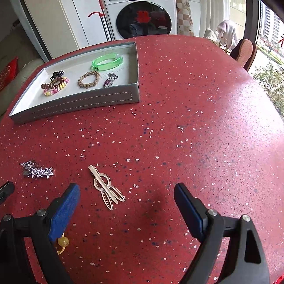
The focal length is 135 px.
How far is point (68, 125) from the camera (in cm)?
20.3
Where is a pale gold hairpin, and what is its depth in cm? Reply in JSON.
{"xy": [107, 190], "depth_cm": 14.3}
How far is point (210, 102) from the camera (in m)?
0.176
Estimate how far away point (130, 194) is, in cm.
13.9
